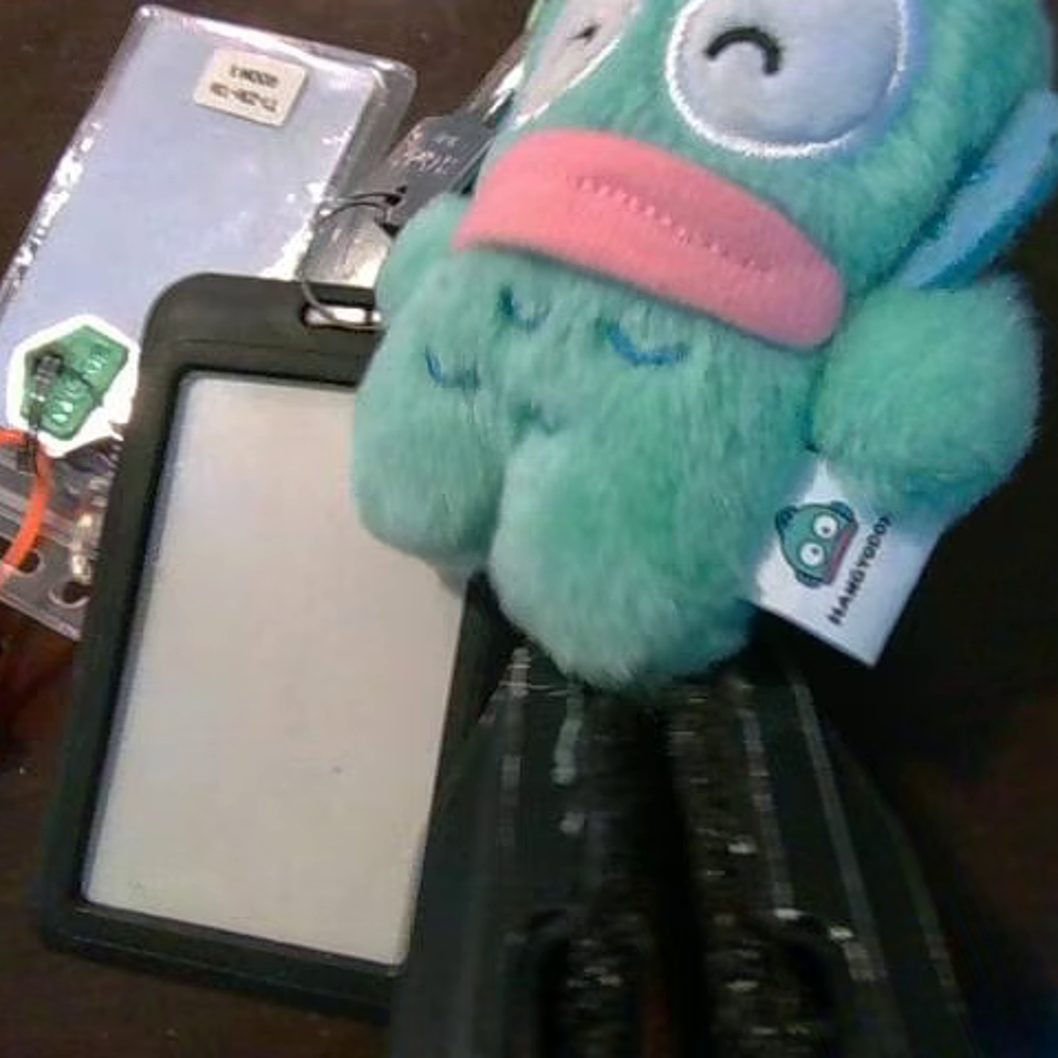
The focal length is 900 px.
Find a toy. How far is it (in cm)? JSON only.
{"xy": [684, 331], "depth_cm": 7.9}
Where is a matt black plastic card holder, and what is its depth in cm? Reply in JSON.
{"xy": [270, 686], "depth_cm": 10.8}
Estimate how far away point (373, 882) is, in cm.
10.3
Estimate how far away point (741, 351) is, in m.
0.079
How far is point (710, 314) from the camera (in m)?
0.079
